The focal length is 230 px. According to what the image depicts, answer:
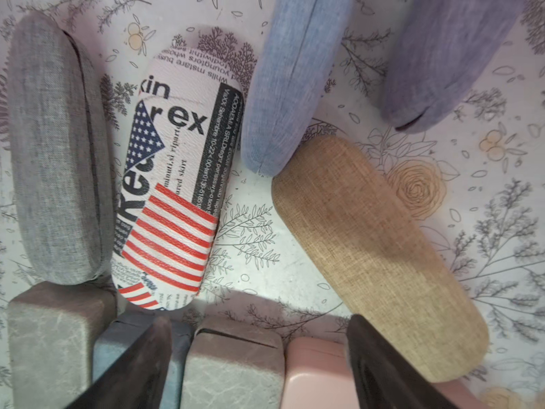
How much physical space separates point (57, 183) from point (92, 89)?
2.40 inches

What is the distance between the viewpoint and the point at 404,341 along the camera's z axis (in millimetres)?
155

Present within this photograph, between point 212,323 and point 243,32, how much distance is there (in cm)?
19.0

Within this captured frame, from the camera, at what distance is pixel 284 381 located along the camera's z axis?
15.6 cm

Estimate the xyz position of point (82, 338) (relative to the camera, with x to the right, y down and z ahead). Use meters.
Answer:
(-0.134, 0.088, 0.153)

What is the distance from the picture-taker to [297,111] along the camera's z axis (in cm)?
11.1

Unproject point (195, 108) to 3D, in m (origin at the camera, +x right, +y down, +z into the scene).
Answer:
(-0.046, -0.053, 0.132)

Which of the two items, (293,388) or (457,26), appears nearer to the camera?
(457,26)

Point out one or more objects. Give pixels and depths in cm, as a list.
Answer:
- flag-print case (175,184): 13.6 cm
- tan case (377,255): 14.4 cm
- grey case (59,152): 13.0 cm

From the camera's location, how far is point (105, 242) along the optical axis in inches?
6.10

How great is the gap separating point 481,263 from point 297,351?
14.6 cm

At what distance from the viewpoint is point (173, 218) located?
0.140 meters

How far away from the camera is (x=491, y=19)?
0.102 meters

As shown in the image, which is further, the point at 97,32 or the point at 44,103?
the point at 97,32

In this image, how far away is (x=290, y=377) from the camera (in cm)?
15.6

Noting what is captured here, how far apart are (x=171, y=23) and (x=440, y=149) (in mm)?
205

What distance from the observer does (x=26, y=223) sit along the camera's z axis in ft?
0.466

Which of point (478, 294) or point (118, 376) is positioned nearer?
point (118, 376)
